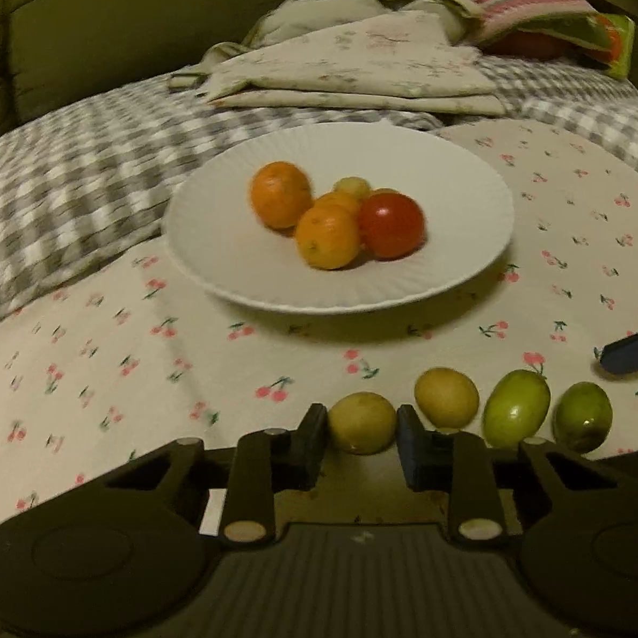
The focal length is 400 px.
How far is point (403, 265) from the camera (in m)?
0.216
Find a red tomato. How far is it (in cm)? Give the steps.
Position in the image: (392, 225)
Endpoints: (389, 189), (395, 259)
Span in the image = sqrt((395 - 389)^2 + (259 - 189)^2) = 70 px
Physical span: about 3.9 cm
Distance = focal length * physical span / span in the image = 400 * 3.9 / 70 = 22.3 cm
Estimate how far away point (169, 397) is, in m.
0.175
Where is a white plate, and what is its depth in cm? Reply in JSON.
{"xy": [452, 259], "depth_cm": 20.4}
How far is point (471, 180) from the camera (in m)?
0.253
